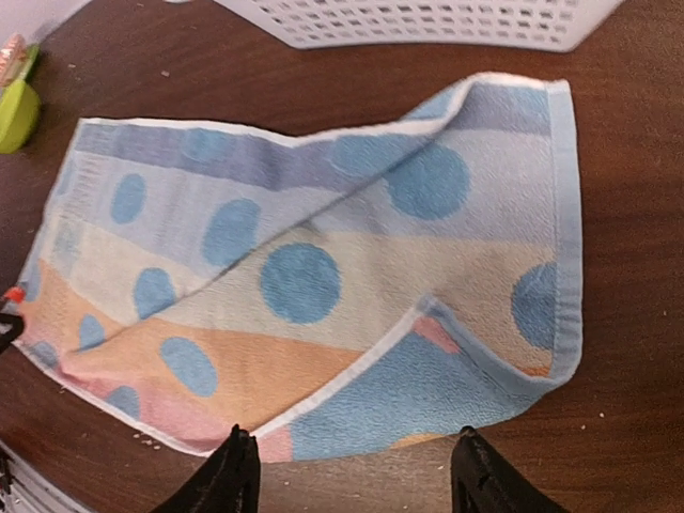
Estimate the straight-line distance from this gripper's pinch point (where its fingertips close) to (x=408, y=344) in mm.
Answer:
91

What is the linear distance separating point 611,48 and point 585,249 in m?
0.139

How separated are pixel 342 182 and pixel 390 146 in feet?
0.109

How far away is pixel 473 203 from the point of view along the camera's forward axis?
17.9 centimetres

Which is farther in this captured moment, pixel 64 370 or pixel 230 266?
pixel 64 370

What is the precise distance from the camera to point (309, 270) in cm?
20.0

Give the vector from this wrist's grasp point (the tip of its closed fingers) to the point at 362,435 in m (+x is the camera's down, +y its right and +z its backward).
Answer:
(0.041, 0.006, -0.083)

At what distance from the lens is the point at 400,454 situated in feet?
0.558

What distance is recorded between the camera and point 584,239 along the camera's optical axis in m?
0.159

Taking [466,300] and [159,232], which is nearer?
[466,300]

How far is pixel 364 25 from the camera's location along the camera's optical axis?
17.9 centimetres

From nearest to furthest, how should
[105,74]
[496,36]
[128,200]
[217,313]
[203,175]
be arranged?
[496,36]
[217,313]
[203,175]
[128,200]
[105,74]

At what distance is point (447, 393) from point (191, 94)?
0.278 meters

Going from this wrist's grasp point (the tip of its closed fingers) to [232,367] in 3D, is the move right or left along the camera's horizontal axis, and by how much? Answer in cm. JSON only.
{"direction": "left", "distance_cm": 7.0}

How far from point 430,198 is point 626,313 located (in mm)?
123

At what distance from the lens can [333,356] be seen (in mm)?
188

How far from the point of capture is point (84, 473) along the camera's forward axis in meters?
0.237

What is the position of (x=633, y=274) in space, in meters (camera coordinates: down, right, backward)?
(0.010, 0.149, -0.148)

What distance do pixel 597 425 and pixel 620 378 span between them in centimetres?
2.7

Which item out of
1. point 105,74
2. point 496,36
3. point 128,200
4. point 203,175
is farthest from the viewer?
point 105,74

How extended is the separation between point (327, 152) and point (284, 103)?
0.178 ft

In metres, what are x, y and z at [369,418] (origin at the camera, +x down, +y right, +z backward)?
(0.086, 0.011, -0.176)

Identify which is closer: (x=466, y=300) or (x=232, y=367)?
(x=466, y=300)

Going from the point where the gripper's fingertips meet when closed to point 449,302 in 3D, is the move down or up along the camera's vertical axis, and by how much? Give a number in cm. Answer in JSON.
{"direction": "up", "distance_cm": 3.0}

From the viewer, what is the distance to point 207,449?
201 mm

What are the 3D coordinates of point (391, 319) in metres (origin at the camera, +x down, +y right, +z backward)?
(0.033, 0.023, -0.183)

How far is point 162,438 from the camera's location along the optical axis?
209 millimetres
